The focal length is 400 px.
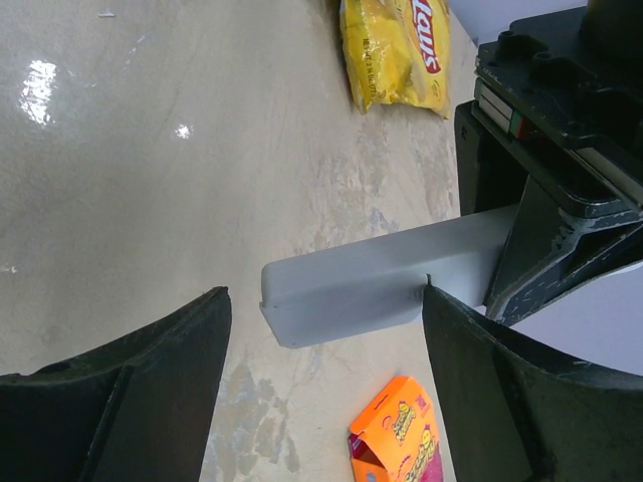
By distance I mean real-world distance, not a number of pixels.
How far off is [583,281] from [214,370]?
0.133 metres

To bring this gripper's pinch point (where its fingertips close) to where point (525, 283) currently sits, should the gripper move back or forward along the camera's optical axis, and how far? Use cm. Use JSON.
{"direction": "back", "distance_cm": 2.6}

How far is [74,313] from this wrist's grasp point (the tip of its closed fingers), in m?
0.142

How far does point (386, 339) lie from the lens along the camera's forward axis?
16.94 inches

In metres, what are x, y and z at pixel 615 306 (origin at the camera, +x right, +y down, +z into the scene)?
(0.368, 0.077, 0.502)

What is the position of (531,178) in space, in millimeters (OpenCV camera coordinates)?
(55, -19, 106)

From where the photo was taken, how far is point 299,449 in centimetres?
32.8

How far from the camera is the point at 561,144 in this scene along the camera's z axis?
92mm

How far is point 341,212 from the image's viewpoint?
37.0cm

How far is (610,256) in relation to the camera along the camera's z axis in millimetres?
134

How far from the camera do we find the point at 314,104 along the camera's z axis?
0.343 metres

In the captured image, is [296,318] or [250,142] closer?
[296,318]

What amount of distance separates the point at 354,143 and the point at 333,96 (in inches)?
1.91

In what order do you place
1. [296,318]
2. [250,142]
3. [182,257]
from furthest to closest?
[250,142] > [182,257] > [296,318]

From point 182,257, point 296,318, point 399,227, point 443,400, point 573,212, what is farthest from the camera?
point 399,227

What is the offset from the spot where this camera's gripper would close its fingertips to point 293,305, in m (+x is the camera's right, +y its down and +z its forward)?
(-0.011, 0.003, -0.010)

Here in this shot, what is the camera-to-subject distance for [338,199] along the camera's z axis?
368 mm

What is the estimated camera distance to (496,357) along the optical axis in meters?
0.083

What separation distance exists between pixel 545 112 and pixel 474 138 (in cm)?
3.7

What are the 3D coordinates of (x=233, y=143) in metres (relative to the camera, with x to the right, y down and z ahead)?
(-0.068, -0.073, 0.278)

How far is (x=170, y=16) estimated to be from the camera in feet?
0.793

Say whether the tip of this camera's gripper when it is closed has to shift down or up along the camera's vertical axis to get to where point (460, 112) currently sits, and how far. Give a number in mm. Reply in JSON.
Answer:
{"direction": "up", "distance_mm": 65}

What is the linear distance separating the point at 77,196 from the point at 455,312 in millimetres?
196

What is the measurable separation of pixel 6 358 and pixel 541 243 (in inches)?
8.94

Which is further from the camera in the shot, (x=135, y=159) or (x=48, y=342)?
(x=135, y=159)

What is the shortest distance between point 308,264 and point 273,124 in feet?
0.642

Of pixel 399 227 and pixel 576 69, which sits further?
pixel 399 227
